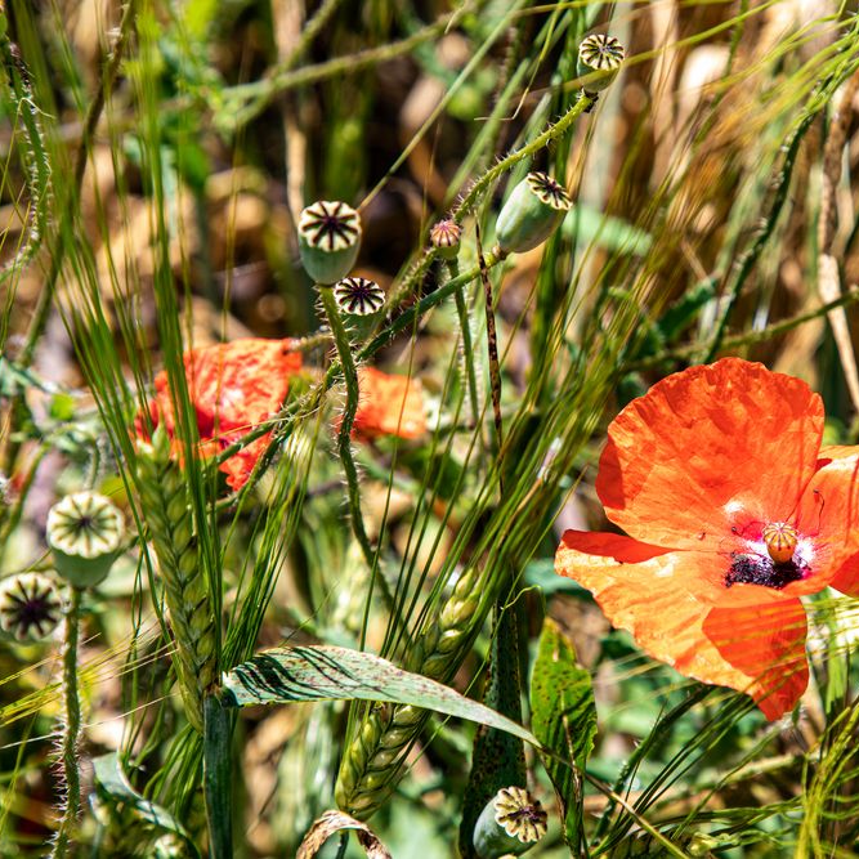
- What's your best estimate of how long the poppy petal at x=694, y=616 is? [cm] No need to be exact.
- 5 cm
